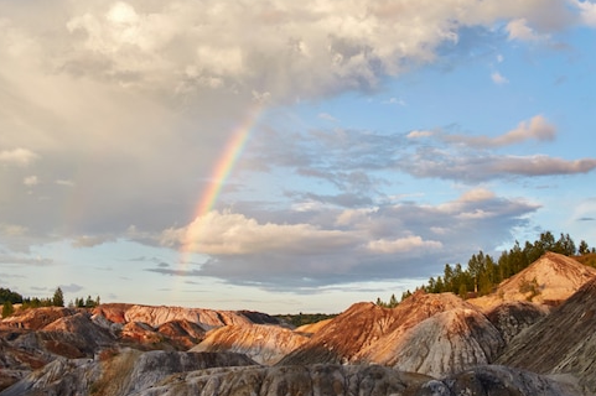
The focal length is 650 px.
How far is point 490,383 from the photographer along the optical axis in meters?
56.5

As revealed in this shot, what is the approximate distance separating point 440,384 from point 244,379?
2157 cm

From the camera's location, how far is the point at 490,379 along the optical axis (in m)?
56.9

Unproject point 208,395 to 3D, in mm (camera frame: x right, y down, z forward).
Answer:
(-9054, 20099, 67273)

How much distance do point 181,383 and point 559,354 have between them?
45553 mm

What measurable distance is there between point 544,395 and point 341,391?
20051mm

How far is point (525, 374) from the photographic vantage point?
60838mm

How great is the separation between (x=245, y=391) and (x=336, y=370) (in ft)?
33.2

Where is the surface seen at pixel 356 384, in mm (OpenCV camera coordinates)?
(6107, 19422, 68244)

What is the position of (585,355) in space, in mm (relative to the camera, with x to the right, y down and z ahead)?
(31227, 17135, 69972)

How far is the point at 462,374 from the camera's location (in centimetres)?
5806

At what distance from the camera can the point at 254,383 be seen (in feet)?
224

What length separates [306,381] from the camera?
224 feet

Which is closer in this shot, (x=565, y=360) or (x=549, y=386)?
(x=549, y=386)

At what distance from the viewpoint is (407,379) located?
6972 cm

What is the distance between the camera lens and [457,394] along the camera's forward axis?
55.9m

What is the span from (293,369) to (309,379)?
2538 mm

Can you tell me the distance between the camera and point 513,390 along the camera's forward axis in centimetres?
5613

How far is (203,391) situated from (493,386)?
29.3 m
